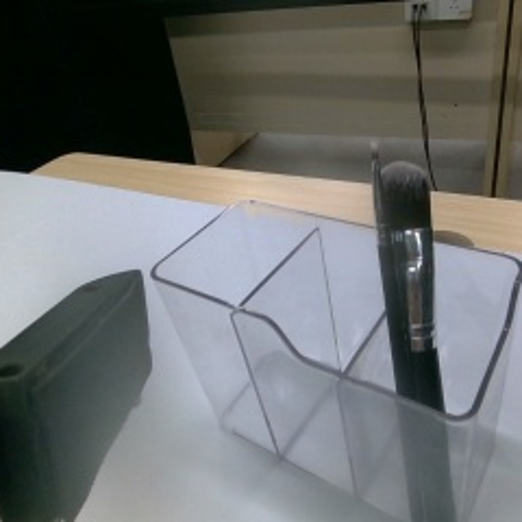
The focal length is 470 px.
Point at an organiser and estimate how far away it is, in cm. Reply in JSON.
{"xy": [270, 281], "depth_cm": 18.1}
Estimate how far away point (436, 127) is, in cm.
142.6
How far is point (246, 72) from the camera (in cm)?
158.0
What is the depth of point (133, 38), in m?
1.178
